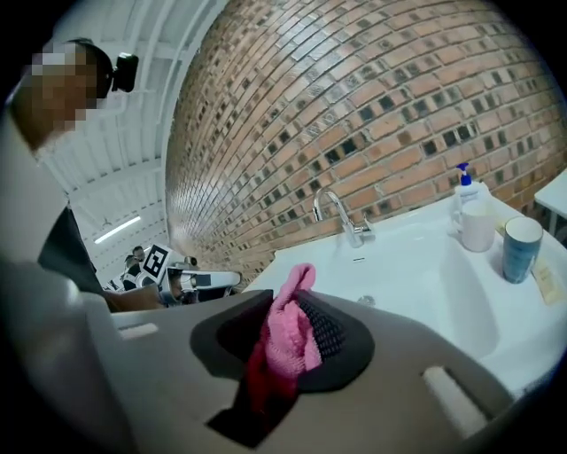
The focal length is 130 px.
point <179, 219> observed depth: 211.1 centimeters.
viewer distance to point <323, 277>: 49.6 centimeters.
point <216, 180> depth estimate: 89.4 centimeters.
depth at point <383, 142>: 32.8 centimeters.
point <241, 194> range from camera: 80.7 centimeters.
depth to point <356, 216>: 48.9 centimeters.
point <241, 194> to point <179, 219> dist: 213.1 centimeters.
